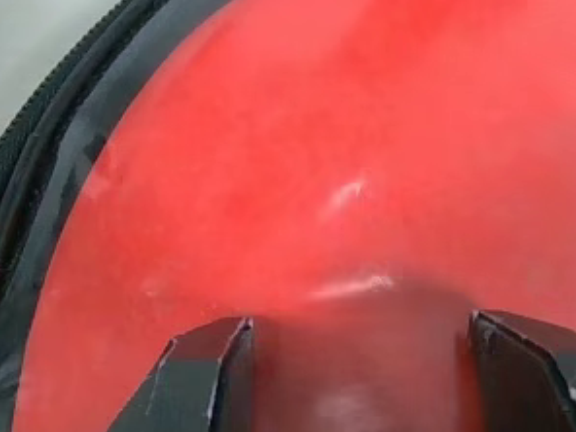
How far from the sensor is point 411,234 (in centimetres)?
11.0

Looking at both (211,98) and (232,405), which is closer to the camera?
(232,405)

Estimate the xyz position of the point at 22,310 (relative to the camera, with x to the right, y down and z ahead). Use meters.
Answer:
(-0.034, 0.012, 0.098)

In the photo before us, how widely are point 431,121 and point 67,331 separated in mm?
61

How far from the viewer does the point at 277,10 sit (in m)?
0.12

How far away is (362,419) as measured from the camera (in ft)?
0.32

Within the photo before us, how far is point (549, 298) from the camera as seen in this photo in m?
0.11

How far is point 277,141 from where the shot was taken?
113 millimetres

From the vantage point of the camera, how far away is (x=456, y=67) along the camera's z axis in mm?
120

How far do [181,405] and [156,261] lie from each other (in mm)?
35

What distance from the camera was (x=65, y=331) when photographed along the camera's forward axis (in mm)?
98

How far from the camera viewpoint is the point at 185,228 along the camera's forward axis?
0.349 ft

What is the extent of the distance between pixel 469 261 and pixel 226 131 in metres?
0.04

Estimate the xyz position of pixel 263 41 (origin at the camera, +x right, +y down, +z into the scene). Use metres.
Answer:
(-0.004, -0.027, 0.119)

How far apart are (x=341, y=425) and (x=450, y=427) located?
0.046 feet

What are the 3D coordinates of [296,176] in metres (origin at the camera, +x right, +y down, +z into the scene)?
(0.001, -0.006, 0.111)

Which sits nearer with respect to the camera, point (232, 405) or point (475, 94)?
point (232, 405)

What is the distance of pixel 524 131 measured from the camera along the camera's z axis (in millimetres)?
117

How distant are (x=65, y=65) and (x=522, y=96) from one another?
0.07 metres

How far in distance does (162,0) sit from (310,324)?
0.06 m

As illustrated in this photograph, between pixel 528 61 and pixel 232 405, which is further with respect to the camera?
pixel 528 61
